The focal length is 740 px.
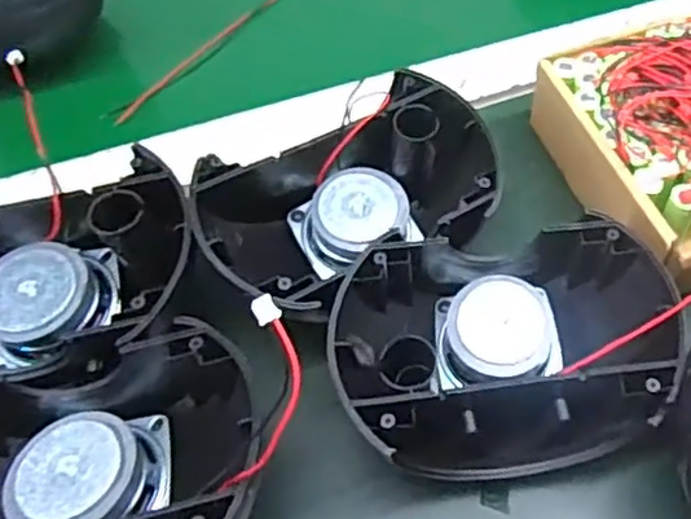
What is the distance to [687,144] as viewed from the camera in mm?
333

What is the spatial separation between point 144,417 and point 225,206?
0.309ft

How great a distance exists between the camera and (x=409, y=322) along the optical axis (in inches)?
13.06

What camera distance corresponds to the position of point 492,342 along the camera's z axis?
11.82 inches

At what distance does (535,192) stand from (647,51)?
0.096m

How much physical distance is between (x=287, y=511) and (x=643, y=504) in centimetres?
14.5

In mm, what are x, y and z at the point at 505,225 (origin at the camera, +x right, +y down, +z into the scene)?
(85, -18, 381)

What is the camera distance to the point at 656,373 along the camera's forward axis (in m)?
0.264

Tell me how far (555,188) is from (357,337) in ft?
0.491

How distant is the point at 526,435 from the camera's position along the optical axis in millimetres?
301

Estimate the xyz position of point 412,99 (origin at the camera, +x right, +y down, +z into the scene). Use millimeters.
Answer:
(32, -77, 347)

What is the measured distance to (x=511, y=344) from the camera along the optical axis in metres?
0.299

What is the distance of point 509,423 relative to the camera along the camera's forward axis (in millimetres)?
301

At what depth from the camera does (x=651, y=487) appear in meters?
0.308

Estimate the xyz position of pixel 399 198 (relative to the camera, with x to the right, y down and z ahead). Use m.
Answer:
(0.026, -0.029, 0.344)

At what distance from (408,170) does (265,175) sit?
0.224 feet

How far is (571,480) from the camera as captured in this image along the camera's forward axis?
1.032 ft
